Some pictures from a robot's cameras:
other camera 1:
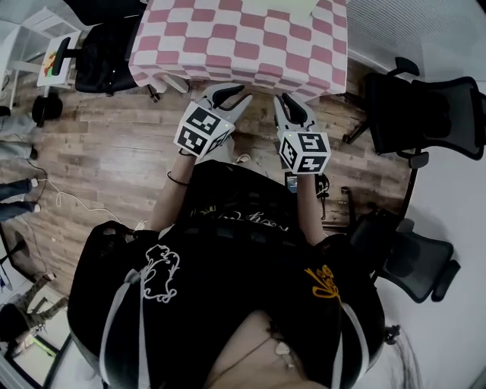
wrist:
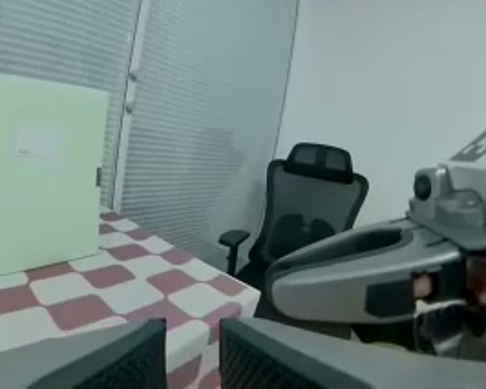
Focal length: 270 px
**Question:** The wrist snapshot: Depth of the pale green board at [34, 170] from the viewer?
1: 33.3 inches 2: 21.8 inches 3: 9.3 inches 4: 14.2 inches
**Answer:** 4

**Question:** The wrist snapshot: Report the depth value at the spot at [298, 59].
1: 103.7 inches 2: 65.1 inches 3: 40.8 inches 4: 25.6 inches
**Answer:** 2

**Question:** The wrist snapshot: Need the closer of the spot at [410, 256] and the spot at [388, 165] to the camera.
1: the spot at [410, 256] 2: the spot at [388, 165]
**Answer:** 1

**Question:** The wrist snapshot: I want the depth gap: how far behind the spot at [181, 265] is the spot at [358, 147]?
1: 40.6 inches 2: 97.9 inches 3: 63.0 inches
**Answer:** 1

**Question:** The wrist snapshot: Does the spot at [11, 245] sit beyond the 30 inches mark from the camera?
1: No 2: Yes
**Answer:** 1

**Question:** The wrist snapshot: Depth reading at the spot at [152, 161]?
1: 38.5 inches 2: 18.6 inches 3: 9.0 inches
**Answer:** 1

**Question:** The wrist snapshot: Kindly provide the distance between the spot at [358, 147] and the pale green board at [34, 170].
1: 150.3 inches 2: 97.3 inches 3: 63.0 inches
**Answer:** 3

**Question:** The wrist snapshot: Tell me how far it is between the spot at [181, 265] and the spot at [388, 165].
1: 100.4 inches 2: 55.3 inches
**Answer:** 2

